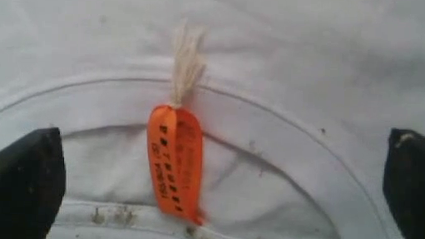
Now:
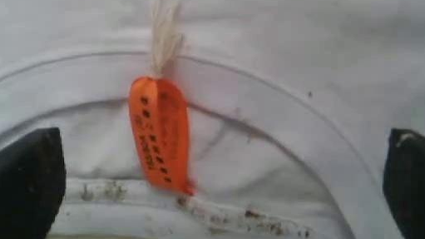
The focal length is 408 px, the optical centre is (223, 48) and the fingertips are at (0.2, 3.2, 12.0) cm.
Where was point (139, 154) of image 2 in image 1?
[153, 182]
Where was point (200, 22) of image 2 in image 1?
[222, 54]
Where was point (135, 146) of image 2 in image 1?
[150, 173]
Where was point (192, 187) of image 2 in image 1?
[202, 217]
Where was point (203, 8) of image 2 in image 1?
[225, 40]
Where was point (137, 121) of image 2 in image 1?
[154, 149]
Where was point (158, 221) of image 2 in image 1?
out of view
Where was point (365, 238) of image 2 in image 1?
out of view
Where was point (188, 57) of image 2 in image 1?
[207, 87]
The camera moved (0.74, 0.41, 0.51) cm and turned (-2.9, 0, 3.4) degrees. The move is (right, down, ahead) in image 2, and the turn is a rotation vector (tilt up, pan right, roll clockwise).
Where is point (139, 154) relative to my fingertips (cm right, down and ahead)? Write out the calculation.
In image 1: (153, 182)
Lens distortion: small
Corrected for the turn = (153, 182) rotated by (2.9, 0, -3.4) degrees = (161, 163)
Parallax in x = 161 − 139 = 22 px
Pixels from centre = 161 − 223 = -62 px
Depth = (focal length × move right − pixels from centre × move ahead) / parallax = (408 × 0.74 − (-62) × 0.51) / 22 = (301.92 − (-31.62)) / 22 = 333.54 / 22 = 15.2 cm
Right of the camera = (x − centre x) × depth / focal length = (139 − 223) × 15.2 / 408 = -3.1 cm
Down from the camera = (y − centre y) × depth / focal length = (154 − 48) × 15.2 / 408 = 3.9 cm
From the fingertips = (right, down, depth) − fingertips = (-3.1, 3.9, 15.2) − (0.2, 3.2, 12.0) = (-3.3, 0.7, 3.2) cm
Is that point where the fingertips would close? no
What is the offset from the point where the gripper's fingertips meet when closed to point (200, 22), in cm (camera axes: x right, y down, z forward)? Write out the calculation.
In image 1: (222, 54)
Lens distortion: small
Corrected for the turn = (222, 54) rotated by (2.9, 0, -3.4) degrees = (222, 33)
Parallax in x = 222 − 200 = 22 px
Pixels from centre = 222 − 223 = -1 px
Depth = (focal length × move right − pixels from centre × move ahead) / parallax = (408 × 0.74 − (-1) × 0.51) / 22 = (301.92 − (-0.51)) / 22 = 302.43 / 22 = 13.7 cm
Right of the camera = (x − centre x) × depth / focal length = (200 − 223) × 13.7 / 408 = -0.8 cm
Down from the camera = (y − centre y) × depth / focal length = (22 − 48) × 13.7 / 408 = -0.9 cm
From the fingertips = (right, down, depth) − fingertips = (-0.8, -0.9, 13.7) − (0.2, 3.2, 12.0) = (-1.0, -4.1, 1.7) cm
Is that point where the fingertips would close? no
